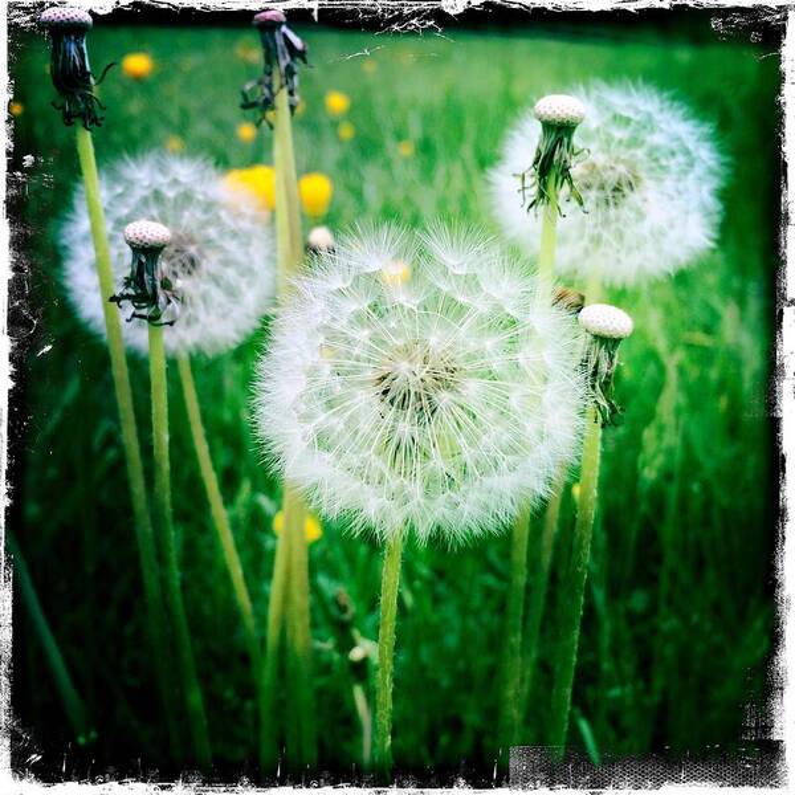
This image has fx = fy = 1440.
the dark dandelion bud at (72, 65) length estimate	2.2cm
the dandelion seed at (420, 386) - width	5.3cm
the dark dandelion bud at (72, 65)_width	1.1cm
